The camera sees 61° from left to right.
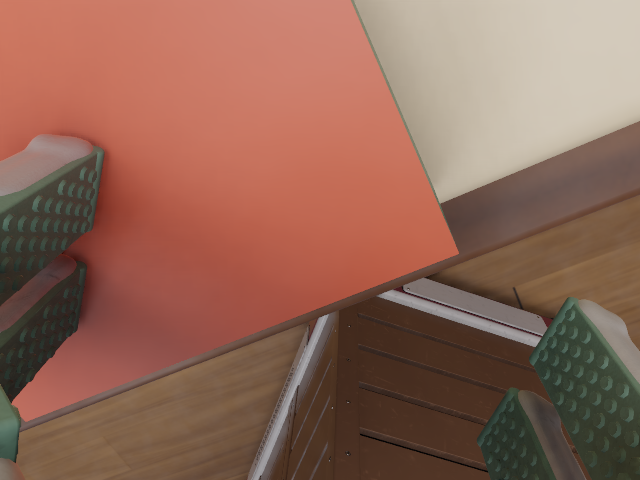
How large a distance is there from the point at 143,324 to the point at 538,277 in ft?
3.345

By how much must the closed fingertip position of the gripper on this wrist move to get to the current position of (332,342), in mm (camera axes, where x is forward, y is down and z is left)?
(659, 133, -20)

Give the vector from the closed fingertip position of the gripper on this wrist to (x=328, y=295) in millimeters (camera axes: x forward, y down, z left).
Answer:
(-4, -4, -4)

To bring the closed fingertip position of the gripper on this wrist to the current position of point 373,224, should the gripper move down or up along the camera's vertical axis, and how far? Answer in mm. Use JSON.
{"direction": "up", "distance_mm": 21}

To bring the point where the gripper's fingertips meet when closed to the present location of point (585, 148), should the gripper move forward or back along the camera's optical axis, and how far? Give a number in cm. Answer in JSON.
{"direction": "forward", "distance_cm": 7.1}

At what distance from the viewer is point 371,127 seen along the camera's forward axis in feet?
0.370

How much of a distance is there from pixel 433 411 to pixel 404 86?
0.604 metres

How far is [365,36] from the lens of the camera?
105 mm

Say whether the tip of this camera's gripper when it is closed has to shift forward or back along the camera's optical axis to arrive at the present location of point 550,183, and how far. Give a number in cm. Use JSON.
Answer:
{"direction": "forward", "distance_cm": 7.8}

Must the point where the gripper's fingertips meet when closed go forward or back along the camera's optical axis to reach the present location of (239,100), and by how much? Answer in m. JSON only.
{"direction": "back", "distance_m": 0.023}

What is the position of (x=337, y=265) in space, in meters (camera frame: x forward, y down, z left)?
(0.128, 0.006, -0.004)

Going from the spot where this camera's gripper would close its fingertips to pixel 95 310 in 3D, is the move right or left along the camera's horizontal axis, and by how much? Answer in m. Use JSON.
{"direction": "left", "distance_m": 0.055}

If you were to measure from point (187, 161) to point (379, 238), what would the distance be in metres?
0.046

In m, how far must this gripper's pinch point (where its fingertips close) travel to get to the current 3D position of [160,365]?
0.044

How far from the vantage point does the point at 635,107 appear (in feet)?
0.495

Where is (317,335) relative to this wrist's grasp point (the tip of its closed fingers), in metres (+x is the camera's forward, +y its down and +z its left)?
(0.801, 0.148, 0.002)

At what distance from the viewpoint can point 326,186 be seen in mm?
119

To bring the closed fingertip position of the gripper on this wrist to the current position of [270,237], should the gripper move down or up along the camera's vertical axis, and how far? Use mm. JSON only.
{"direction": "up", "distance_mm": 18}

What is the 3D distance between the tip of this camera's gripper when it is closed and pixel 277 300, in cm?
0.9

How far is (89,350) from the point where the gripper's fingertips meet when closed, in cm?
6.1
